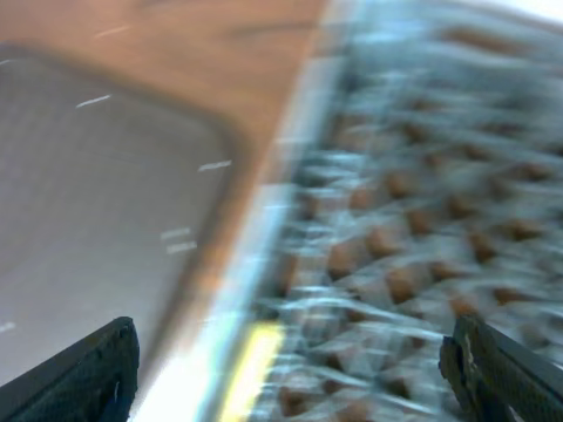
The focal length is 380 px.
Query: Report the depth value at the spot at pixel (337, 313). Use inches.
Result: Depth: 11.8 inches.
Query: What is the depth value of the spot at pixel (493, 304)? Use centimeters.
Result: Somewhere near 29.2 centimeters.
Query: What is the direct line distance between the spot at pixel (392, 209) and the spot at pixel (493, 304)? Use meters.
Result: Close to 0.106 meters.
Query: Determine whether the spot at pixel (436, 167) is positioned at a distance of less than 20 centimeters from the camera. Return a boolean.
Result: False
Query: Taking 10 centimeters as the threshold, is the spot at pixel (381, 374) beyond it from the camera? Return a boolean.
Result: True
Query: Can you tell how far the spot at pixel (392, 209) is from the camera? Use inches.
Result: Roughly 12.5 inches from the viewpoint.
